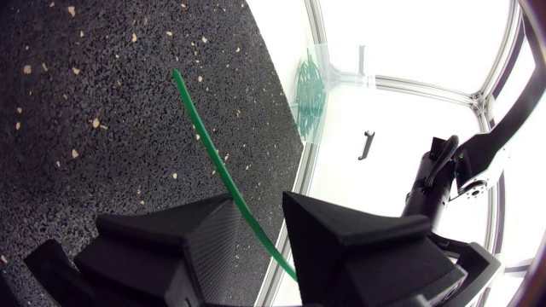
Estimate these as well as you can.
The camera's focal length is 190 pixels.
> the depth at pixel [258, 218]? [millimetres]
about 305 millimetres
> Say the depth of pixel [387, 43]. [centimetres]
about 49.6 centimetres
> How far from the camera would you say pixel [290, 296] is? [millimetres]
about 436 millimetres
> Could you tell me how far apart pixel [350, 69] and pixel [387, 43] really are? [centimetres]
about 31.5 centimetres
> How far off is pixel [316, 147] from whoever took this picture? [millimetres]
about 591 millimetres
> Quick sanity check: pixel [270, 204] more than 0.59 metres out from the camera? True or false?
false
